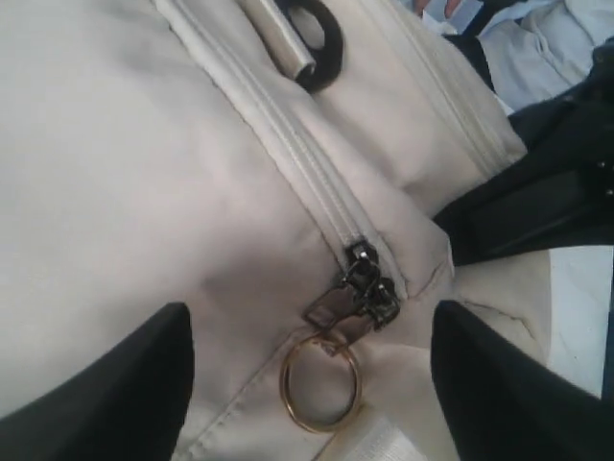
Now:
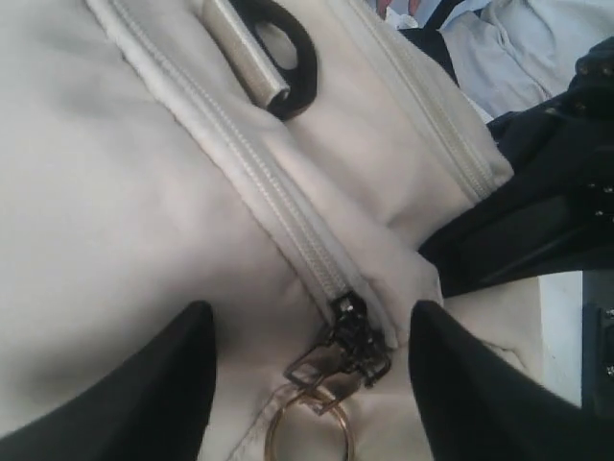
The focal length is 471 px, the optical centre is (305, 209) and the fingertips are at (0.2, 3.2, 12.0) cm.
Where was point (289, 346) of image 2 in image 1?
[306, 292]
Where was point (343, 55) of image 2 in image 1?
[368, 40]
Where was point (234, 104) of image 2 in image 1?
[266, 73]
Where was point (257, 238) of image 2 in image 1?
[280, 188]
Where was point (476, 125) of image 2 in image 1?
[492, 106]
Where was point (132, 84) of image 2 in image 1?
[177, 50]
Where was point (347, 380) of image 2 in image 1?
[358, 324]
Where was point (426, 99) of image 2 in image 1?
[445, 81]
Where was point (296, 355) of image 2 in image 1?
[313, 298]
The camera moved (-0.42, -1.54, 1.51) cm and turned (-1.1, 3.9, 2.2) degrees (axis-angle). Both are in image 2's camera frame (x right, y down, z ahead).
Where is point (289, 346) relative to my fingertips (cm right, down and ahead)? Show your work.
Match in image 1: (306, 292)
Lens distortion: small
Without the rotation = (306, 292) rotated by (1.1, -3.9, -2.2) degrees = (277, 283)
Parallax in y = 283 − 346 = -63 px
Pixels from centre = 283 − 209 = 74 px
Depth = (focal length × move down − pixels from centre × move ahead) / parallax = (471 × (-1.54) − 74 × 1.51) / (-63) = (-725.34 − 111.74) / (-63) = -837.08 / (-63) = 13.3 cm
Right of the camera = (x − centre x) × depth / focal length = (289 − 305) × 13.3 / 471 = -0.5 cm
Down from the camera = (y − centre y) × depth / focal length = (346 − 209) × 13.3 / 471 = 3.9 cm
Offset = (right, down, depth) − fingertips = (-0.5, 3.9, 13.3) − (0.2, 3.2, 12.0) = (-0.7, 0.7, 1.3) cm
Would closing now pinch that exact spot? maybe
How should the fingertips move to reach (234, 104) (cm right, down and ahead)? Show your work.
Match in image 1: (266, 73)
Lens distortion: small
Without the rotation = (266, 73) rotated by (1.1, -3.9, -2.2) degrees = (228, 64)
Parallax in y = 64 − 104 = -40 px
Pixels from centre = 64 − 209 = -145 px
Depth = (focal length × move down − pixels from centre × move ahead) / parallax = (471 × (-1.54) − (-145) × 1.51) / (-40) = (-725.34 − (-218.95)) / (-40) = -506.39 / (-40) = 12.7 cm
Right of the camera = (x − centre x) × depth / focal length = (234 − 305) × 12.7 / 471 = -1.9 cm
Down from the camera = (y − centre y) × depth / focal length = (104 − 209) × 12.7 / 471 = -2.8 cm
Offset = (right, down, depth) − fingertips = (-1.9, -2.8, 12.7) − (0.2, 3.2, 12.0) = (-2.1, -6.0, 0.7) cm
Would closing now pinch that exact spot? no
